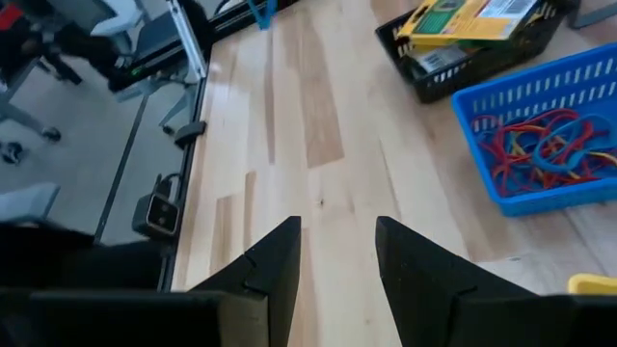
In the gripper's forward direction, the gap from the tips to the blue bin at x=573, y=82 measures 18 centimeters.
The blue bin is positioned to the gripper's right.
